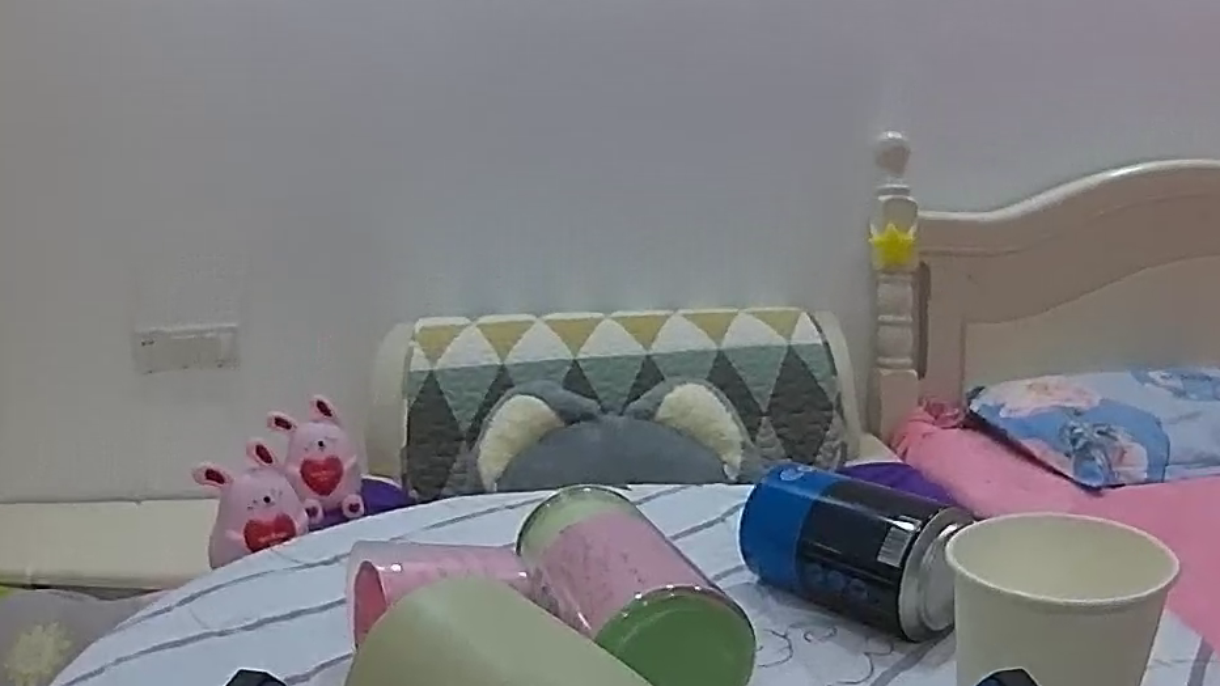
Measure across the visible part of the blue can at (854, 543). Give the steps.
Actual size ≈ 6.5 cm
Edge pixels: (834, 612), (874, 482)
Size in pixels = √((874 - 834)² + (612 - 482)²) = 136 px
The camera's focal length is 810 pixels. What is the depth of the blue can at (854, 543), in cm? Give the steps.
Depth = focal length × actual size / size in pixels = 810 × 6.5 / 136 = 38.7 cm
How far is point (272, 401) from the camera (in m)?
1.38
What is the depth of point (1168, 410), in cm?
112.3
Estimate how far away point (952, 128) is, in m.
1.28
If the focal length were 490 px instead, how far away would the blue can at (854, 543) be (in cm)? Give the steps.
Depth = focal length × actual size / size in pixels = 490 × 6.5 / 136 = 23.4 cm
